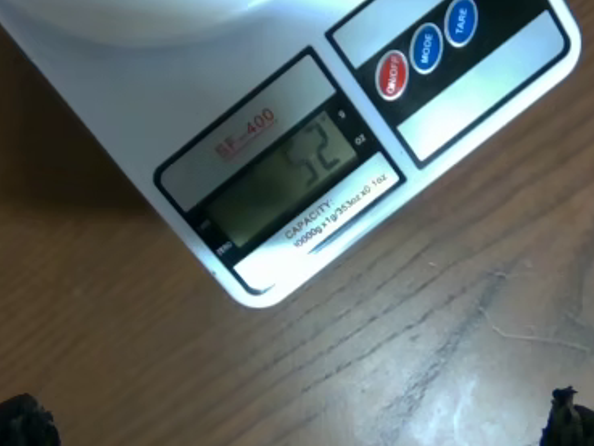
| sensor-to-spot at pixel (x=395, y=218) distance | 20.0 cm |
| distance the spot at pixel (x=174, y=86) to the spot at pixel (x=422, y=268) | 11.2 cm |
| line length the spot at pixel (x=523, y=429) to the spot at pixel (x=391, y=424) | 5.5 cm |
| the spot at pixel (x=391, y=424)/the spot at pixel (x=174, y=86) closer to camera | the spot at pixel (x=174, y=86) |
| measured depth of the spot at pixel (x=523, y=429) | 20.9 cm |
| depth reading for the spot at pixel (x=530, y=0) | 17.7 cm |
